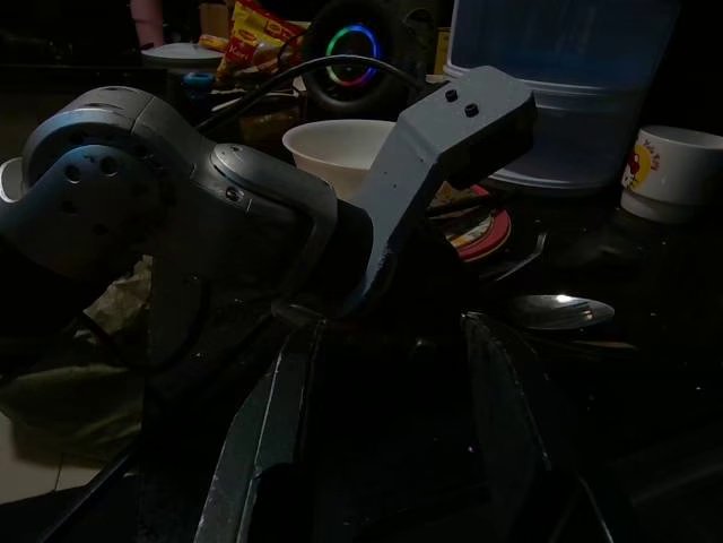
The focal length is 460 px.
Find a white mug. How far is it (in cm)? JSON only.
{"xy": [673, 170], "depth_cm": 43.0}
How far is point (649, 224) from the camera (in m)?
0.45
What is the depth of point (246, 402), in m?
0.08
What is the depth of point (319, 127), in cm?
44.5
